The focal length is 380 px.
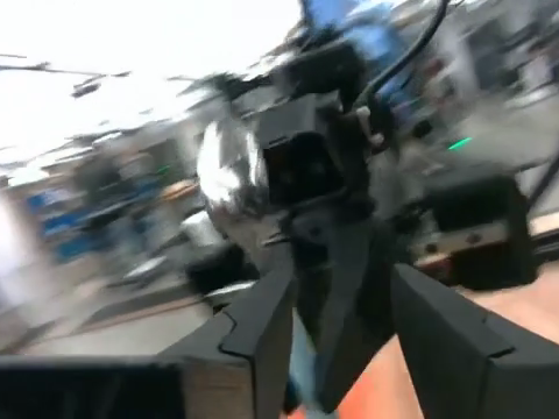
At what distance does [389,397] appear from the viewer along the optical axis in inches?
17.90

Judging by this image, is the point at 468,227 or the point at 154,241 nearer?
the point at 468,227

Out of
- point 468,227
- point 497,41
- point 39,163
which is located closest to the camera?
point 468,227

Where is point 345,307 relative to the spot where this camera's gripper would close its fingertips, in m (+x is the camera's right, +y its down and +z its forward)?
(0.007, 0.019, 0.039)

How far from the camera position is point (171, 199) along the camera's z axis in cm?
471.2

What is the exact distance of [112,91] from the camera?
14.592 ft

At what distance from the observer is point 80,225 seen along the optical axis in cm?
462.7

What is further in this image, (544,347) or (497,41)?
(497,41)

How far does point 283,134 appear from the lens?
0.179 meters

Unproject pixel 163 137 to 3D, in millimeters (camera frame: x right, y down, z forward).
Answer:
(-1364, -848, 4597)

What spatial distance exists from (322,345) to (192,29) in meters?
4.697

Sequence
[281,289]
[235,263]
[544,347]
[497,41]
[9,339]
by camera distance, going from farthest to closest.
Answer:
[9,339] → [497,41] → [235,263] → [281,289] → [544,347]

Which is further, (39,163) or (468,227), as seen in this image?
(39,163)

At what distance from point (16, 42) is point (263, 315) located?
4.808 metres

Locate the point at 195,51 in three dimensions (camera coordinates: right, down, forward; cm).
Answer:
(-93.3, -175.8, 429.3)

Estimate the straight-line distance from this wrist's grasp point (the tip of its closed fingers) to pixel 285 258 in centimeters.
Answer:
7.6

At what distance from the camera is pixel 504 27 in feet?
11.304

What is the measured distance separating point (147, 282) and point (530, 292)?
4.484m

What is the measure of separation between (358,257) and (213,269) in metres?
0.094

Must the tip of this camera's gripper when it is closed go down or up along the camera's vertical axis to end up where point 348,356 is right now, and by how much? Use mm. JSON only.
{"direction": "down", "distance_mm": 35}

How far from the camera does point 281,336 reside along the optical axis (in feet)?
0.262

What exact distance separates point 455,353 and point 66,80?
512.3 centimetres

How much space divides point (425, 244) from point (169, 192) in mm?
4743

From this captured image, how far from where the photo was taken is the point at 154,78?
4437mm

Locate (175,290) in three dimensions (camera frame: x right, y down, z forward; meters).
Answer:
(-1.046, 0.821, 3.899)

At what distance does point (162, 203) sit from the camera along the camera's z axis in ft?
15.437

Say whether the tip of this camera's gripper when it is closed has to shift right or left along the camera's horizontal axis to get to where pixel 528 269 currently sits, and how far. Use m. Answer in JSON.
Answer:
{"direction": "right", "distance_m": 0.097}
